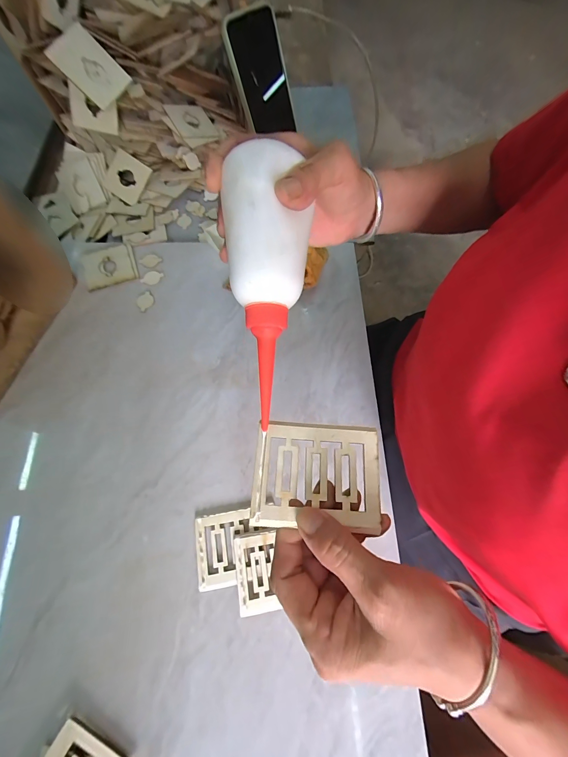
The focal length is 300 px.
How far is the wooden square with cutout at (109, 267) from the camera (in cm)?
42.4
